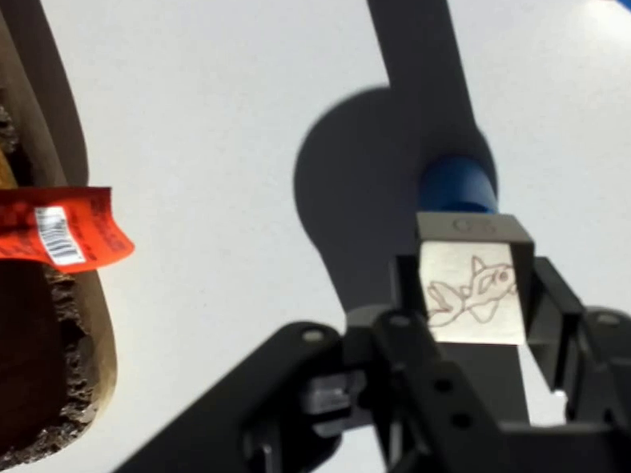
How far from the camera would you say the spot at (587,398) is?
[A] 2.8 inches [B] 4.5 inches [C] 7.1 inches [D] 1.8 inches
B

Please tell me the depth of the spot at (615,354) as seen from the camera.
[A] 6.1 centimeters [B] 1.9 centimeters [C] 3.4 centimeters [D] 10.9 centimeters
D

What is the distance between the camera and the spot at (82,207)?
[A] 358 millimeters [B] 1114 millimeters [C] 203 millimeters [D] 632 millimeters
C

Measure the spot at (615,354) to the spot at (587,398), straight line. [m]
0.011 meters

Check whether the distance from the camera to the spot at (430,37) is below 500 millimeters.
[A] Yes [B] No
A

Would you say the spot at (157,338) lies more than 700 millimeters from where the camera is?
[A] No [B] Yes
A

